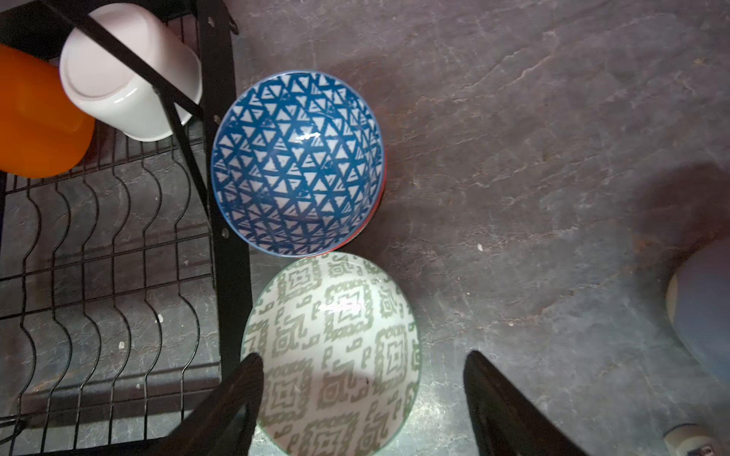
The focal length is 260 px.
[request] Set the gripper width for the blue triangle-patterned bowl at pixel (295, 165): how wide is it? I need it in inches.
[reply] 4.6 inches
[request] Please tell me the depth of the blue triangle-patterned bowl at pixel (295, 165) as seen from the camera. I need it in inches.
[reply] 8.5 inches
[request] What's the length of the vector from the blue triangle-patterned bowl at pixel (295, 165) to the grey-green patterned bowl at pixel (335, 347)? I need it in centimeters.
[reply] 14.3 centimeters
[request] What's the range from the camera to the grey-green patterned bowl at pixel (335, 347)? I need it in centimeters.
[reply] 20.6 centimeters
